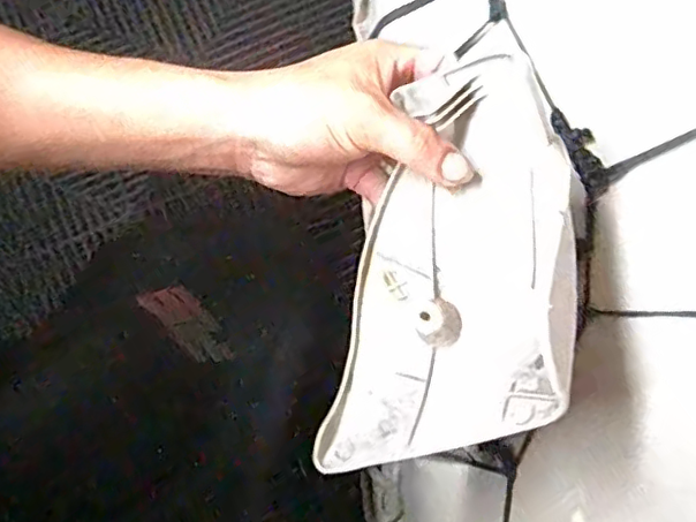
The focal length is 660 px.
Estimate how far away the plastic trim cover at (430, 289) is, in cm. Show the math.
Opposite edges: (507, 53), (414, 459)
Real size ≈ 20.3 cm
Size in the image = √((507 - 414)² + (459 - 53)²) = 417 px
Depth = focal length · real size / size in the image = 660 · 20.3 / 417 = 32.1 cm
